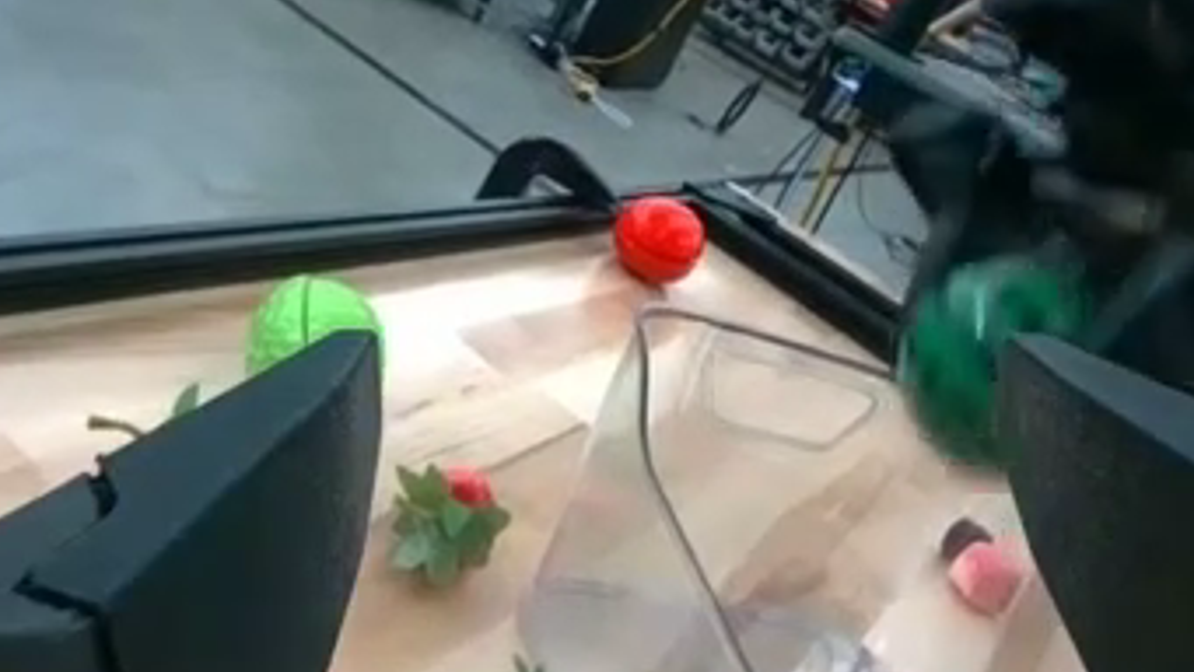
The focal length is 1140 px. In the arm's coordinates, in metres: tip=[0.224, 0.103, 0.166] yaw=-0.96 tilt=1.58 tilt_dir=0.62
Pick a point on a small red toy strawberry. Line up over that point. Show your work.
Small red toy strawberry: at (453, 519)
Where the gripper would land: below the image
Offset right in the image ~ 0.017 m
Offset up in the image ~ 0.183 m
Image right, in the arm's axes = (cos(yaw), sin(yaw)) = (cos(-0.96), sin(-0.96)) = (0.574, -0.819)
Image up, in the arm's axes = (-sin(yaw), cos(yaw)) = (0.819, 0.574)
Move = offset right * image right + offset up * image up = 0.017 * (0.574, -0.819) + 0.183 * (0.819, 0.574) = (0.160, 0.091) m
Goal = tip + move = (0.224, 0.103) + (0.160, 0.091) = (0.384, 0.194) m
Length of the move = sqrt(0.160**2 + 0.091**2) = 0.184 m
Lined up already (within 0.02 m)? 0.184 >= 0.02, so no
